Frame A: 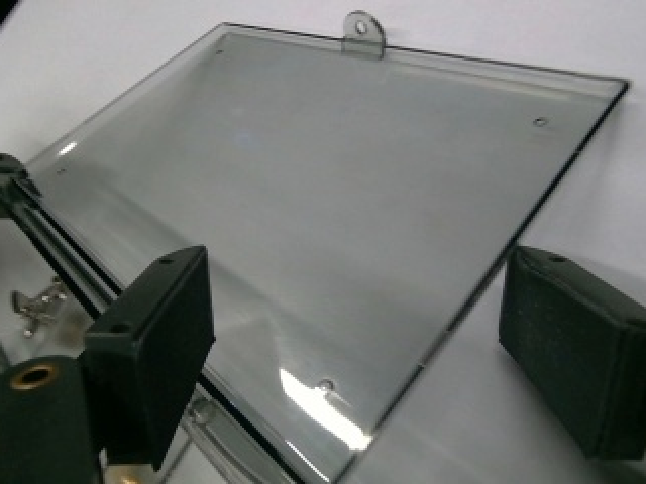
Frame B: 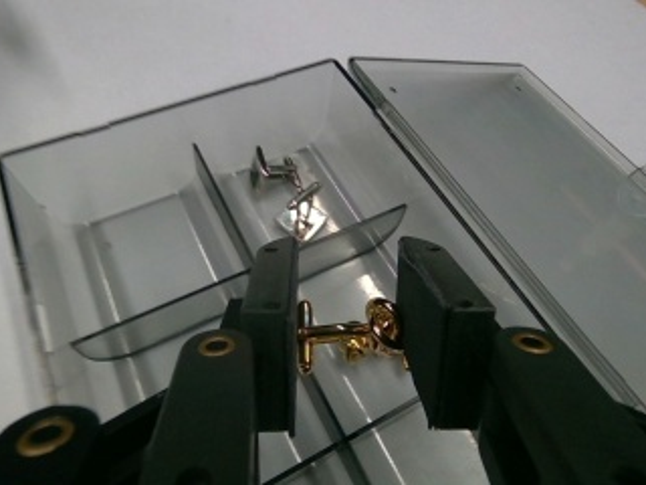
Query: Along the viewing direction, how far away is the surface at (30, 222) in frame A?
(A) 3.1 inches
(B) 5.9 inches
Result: B
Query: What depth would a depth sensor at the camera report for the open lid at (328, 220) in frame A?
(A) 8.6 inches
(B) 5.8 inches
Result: B
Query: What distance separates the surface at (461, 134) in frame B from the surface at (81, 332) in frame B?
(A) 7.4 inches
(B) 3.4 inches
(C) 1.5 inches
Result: A
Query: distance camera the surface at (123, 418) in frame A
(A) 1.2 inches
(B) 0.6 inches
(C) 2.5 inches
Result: C
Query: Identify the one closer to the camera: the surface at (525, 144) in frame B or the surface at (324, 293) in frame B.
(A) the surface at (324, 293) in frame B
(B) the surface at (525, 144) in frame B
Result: A
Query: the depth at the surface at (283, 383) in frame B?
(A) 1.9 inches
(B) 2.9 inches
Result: B
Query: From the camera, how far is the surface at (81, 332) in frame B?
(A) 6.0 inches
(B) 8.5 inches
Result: A
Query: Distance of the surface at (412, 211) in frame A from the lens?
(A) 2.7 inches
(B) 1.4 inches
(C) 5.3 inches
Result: C
